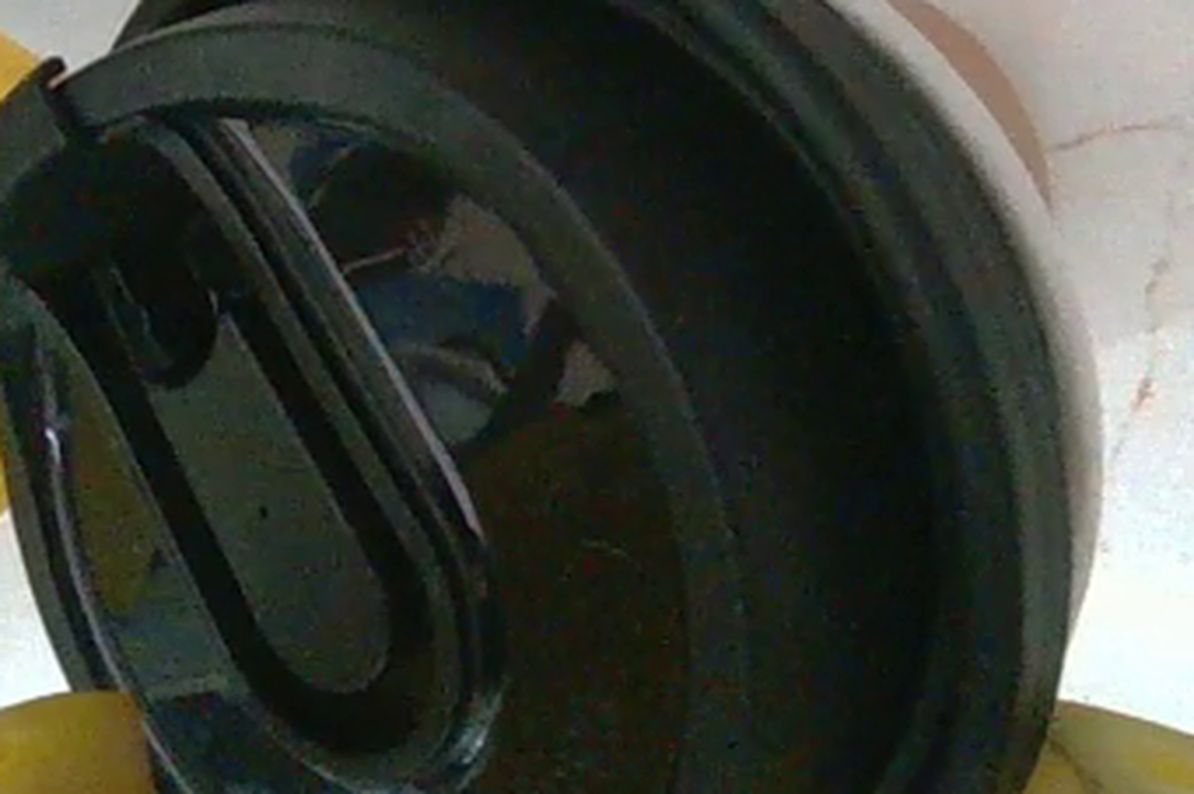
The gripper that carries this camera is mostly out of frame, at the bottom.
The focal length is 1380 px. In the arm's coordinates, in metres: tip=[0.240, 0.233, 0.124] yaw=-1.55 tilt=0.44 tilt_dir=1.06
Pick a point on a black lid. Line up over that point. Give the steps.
Black lid: at (558, 449)
Spot straight below the gripper: (569, 764)
Error right in the image ≈ 0.001 m
Error up in the image ≈ 0.024 m
Image right, in the arm's axes = (cos(yaw), sin(yaw)) = (cos(-1.55), sin(-1.55)) = (0.021, -1.000)
Image up, in the arm's axes = (-sin(yaw), cos(yaw)) = (1.000, 0.021)
Move = error right × image right + error up × image up = 0.001 × (0.021, -1.000) + 0.024 × (1.000, 0.021) = (0.024, 0.000) m
New position = tip + move = (0.240, 0.233) + (0.024, 0.000) = (0.264, 0.233) m
Length of the move = √(0.024² + 0.000²) = 0.024 m
Lined up before the move (within 0.02 m)? 0.024 ≥ 0.02, so no
